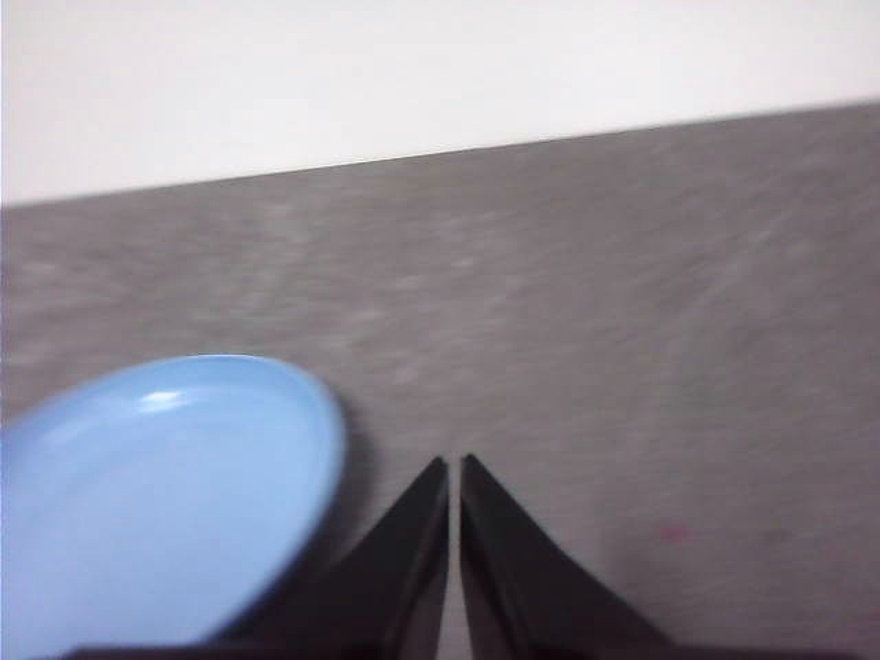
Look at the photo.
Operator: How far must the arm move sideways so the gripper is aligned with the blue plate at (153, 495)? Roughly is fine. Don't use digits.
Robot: Left by six inches
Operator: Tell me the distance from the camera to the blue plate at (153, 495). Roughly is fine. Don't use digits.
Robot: Twelve inches
